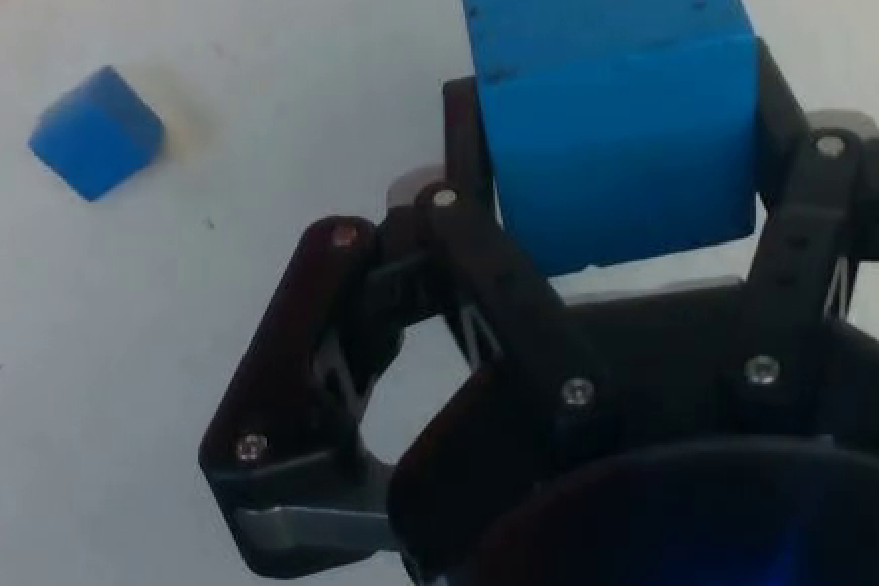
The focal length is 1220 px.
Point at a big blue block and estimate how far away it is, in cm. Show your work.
Location: (587, 184)
Edges: (483, 119), (754, 65)
Size in pixels = √((754 - 483)² + (119 - 65)²) = 276 px
Actual size ≈ 4.3 cm
Distance from the camera = focal length · actual size / size in pixels = 1220 · 4.3 / 276 = 19.0 cm
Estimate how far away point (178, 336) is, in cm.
49.0
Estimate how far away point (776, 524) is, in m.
0.11
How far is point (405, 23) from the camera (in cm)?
42.0
